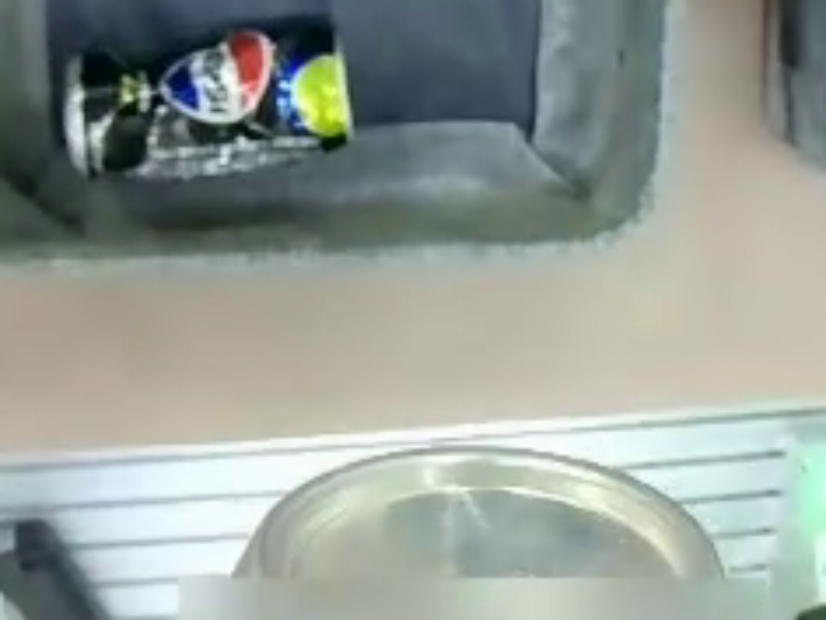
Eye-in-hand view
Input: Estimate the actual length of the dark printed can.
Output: approximately 11.0 centimeters
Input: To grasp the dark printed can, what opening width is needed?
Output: approximately 4.9 centimeters
